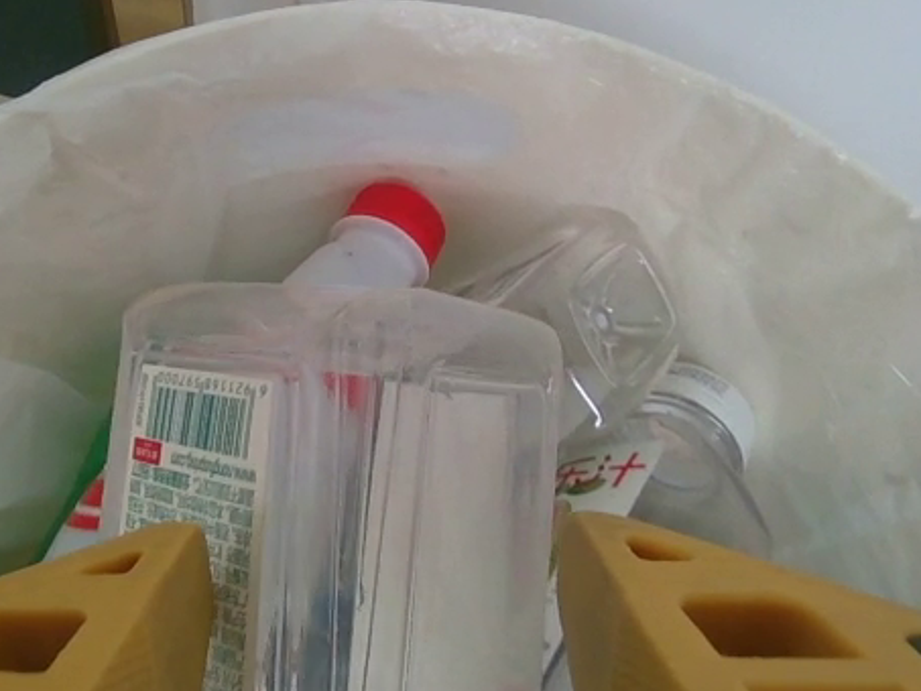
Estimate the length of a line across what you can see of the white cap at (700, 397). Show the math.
Real size ≈ 2.7 cm
Edges: (668, 372), (752, 436)
Size in the image = √((752 − 668)² + (436 − 372)²) = 106 px
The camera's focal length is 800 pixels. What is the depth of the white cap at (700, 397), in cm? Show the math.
Depth = focal length × real size ÷ size in the image = 800 × 2.7 ÷ 106 = 20.4 cm
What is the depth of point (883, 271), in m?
0.18
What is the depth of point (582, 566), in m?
0.08
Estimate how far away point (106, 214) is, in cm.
18.5
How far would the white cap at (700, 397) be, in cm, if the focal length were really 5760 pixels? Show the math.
Depth = focal length × real size ÷ size in the image = 5760 × 2.7 ÷ 106 = 146.7 cm
